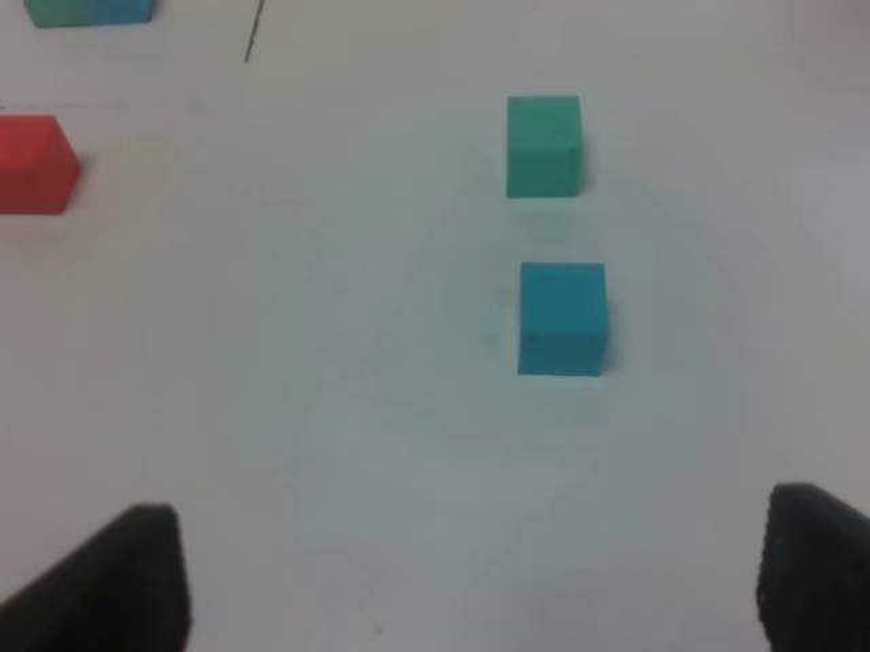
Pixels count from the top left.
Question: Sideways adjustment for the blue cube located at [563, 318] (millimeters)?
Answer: Right: 62 millimeters.

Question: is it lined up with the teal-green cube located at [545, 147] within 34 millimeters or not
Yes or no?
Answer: No.

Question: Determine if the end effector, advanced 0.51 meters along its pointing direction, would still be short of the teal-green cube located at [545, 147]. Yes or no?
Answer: No.

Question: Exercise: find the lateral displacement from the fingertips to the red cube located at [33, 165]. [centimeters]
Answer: Left: 21.2 centimeters.

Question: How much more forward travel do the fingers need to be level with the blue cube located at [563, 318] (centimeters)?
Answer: 24.9 centimeters.

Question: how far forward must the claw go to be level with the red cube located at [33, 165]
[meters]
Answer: 0.362 meters.

